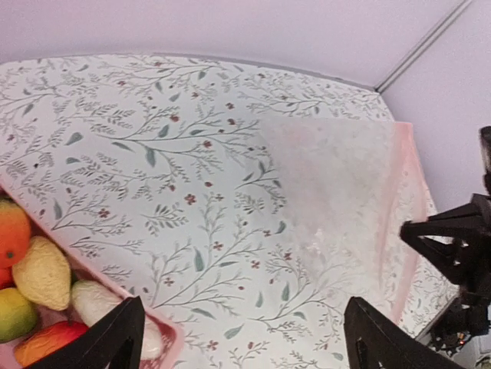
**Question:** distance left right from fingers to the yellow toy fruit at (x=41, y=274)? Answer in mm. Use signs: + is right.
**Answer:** -211

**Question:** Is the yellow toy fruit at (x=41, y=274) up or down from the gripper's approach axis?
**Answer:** down

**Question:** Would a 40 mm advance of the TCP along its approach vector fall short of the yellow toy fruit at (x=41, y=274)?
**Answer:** Yes.

